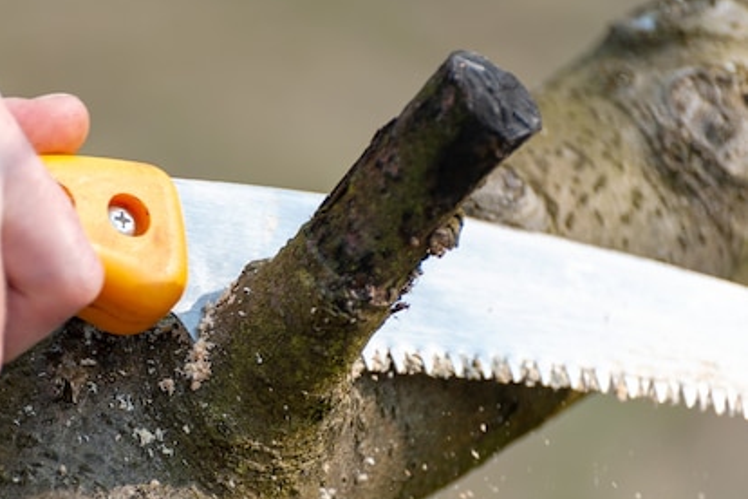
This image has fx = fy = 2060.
7.9 centimeters wide hole, the cut branch stub pass or not
yep
What would a ruler say the cut branch stub is, lengthwise?
It comes to about 14.5 centimeters.
distance camera the cut branch stub
Estimated at 65.8 centimeters.
